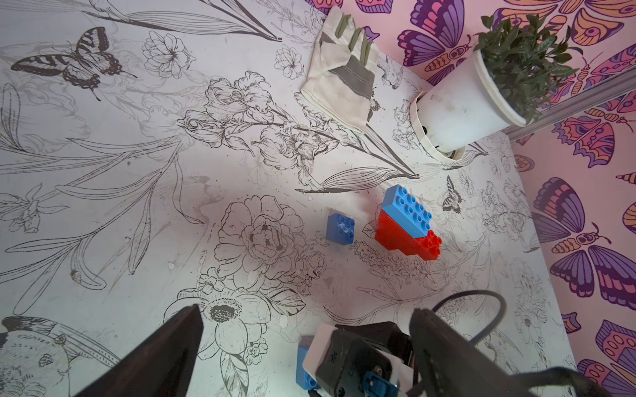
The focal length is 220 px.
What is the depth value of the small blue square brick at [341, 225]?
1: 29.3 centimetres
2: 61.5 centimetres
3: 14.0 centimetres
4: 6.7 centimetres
1

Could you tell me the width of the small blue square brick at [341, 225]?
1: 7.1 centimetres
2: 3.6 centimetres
2

